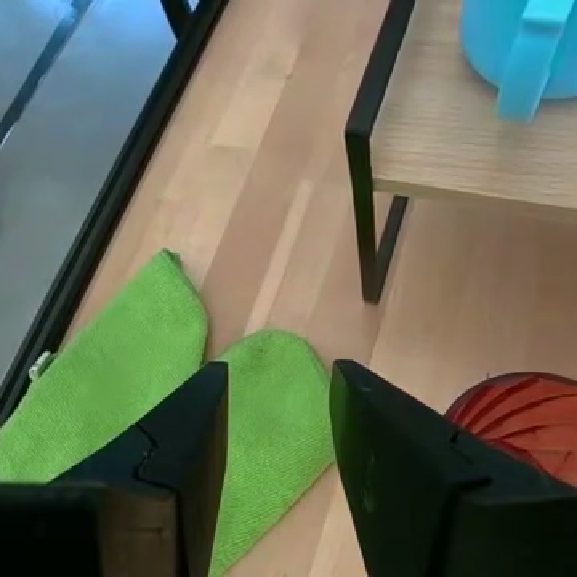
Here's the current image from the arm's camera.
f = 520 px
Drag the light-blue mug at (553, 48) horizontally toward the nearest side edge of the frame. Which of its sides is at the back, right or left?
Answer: left
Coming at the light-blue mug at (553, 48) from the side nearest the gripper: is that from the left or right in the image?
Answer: left
